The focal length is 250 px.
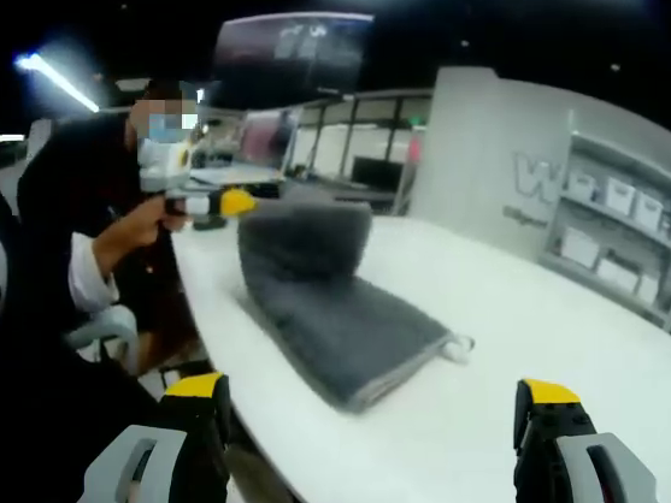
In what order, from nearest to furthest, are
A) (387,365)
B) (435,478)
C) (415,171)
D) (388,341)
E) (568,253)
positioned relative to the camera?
(435,478), (387,365), (388,341), (568,253), (415,171)

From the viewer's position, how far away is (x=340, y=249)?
0.383 metres

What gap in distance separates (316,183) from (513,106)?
246.2cm

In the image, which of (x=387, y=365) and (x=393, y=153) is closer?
(x=387, y=365)

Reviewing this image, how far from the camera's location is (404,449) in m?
0.153

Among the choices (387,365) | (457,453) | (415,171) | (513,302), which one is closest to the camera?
(457,453)

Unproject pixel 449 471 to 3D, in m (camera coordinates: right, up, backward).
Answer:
(0.083, -0.172, -0.128)

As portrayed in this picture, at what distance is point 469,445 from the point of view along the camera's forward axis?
5.94 inches

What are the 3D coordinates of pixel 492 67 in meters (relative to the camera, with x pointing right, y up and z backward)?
(1.766, 2.264, -2.033)

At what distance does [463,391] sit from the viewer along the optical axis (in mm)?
219

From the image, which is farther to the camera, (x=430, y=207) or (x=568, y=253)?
(x=430, y=207)

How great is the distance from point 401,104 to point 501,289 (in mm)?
3994

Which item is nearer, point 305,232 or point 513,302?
point 305,232

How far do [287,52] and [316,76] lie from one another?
0.521 ft

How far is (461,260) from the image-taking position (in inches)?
28.38

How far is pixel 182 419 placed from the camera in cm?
6.5

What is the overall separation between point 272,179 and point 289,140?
5.68 inches

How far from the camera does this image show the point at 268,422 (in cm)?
16.7

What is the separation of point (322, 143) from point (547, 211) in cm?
418.3

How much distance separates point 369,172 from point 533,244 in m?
2.517

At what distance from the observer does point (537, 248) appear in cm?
210.6

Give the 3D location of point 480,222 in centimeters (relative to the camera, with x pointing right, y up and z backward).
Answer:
(164.1, 35.7, -258.2)

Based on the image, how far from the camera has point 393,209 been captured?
306.0cm
